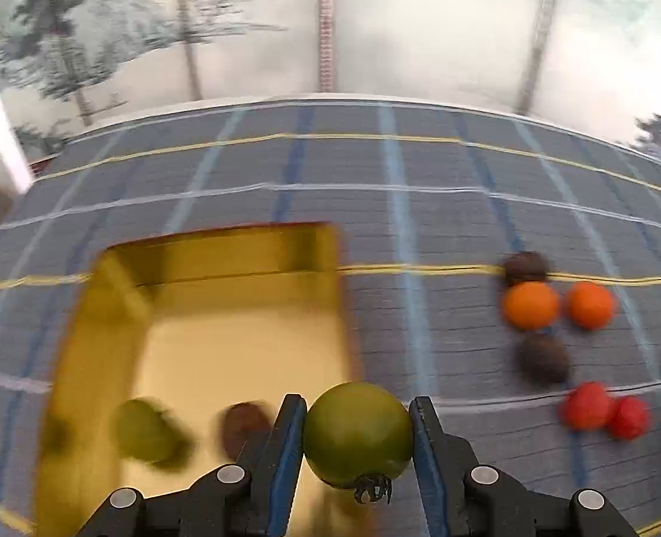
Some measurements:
> does the camera sit more than 300 mm from the spot at pixel (74, 347)
No
> What's the distance to the spot at pixel (473, 252) from the camera position?
284 mm
> What is the depth value of the spot at pixel (450, 73)?
747 mm
> For my depth test, please say which of the spot at pixel (278, 229) and the spot at pixel (584, 212) is the farther object.
The spot at pixel (584, 212)
> What's the depth to the spot at pixel (299, 229)?
236 mm
> Find out if the spot at pixel (165, 524) is farther than 96 mm from the camera
No
> The spot at pixel (74, 347) to the spot at pixel (278, 229), how far?
156 mm
